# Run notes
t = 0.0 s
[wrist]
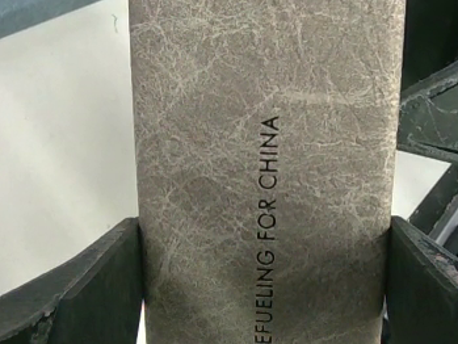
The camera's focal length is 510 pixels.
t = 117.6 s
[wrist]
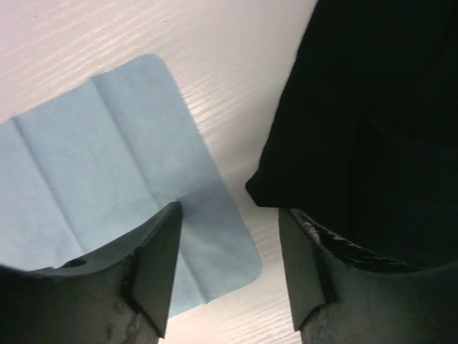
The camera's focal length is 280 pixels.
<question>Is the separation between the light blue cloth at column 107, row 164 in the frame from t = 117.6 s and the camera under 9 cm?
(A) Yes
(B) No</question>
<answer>(B)</answer>
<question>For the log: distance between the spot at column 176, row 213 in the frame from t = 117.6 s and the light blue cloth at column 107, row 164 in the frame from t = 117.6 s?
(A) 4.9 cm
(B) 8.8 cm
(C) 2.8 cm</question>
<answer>(A)</answer>
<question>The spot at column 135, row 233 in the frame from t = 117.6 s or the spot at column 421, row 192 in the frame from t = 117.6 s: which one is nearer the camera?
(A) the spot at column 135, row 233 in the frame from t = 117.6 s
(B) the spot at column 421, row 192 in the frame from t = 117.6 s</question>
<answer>(A)</answer>
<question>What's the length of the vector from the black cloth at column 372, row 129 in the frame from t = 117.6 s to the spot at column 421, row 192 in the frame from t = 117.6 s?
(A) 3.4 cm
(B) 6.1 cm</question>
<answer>(A)</answer>
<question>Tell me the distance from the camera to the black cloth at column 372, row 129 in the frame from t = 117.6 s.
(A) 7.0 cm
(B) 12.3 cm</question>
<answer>(B)</answer>
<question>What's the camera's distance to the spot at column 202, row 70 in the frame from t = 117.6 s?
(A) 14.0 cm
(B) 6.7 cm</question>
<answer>(A)</answer>
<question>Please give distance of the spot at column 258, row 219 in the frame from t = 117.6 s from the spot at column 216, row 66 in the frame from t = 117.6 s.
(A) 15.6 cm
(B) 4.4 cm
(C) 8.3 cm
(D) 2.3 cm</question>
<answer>(C)</answer>
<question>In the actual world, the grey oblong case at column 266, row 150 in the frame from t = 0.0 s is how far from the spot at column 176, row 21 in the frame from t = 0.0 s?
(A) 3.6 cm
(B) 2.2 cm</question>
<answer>(A)</answer>
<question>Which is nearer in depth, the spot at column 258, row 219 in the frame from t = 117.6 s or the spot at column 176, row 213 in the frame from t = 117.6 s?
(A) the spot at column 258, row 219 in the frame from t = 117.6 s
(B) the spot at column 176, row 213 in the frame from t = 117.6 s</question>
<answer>(B)</answer>
